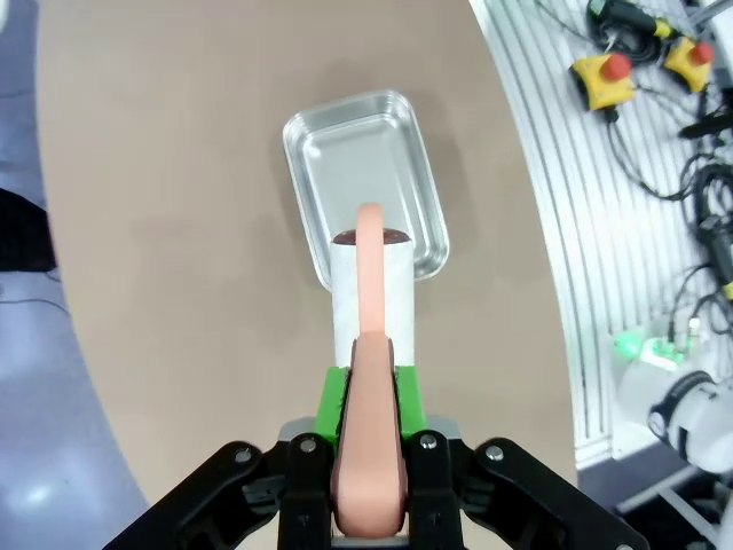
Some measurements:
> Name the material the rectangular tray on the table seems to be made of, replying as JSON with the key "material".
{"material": "metal"}
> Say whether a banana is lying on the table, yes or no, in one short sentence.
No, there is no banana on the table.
> is the roller at (368, 293) closer than 11 inches to the camera
Answer yes or no.
yes
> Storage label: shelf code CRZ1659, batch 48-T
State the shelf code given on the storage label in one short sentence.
The shelf code is CRZ1659.
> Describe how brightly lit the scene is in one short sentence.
The scene is brightly lit.
> How much distance separates the camera from the steel pan at (344, 139), in inches? No need to be exact.
17 inches.
